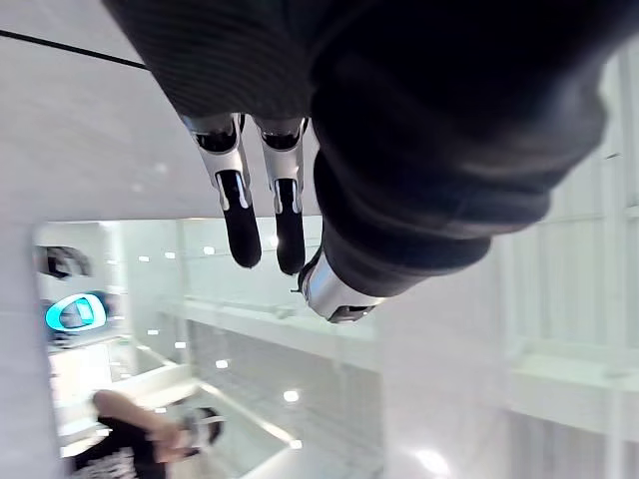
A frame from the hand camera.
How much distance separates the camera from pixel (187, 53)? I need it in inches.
Approximately 2.6 in

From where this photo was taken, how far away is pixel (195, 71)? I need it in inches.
Approximately 2.8 in

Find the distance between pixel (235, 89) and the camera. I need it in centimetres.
Approximately 7.8 cm

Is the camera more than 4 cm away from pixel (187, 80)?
Yep

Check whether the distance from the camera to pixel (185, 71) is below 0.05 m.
Nope

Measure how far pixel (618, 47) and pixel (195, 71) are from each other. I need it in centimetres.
Approximately 8.2 cm

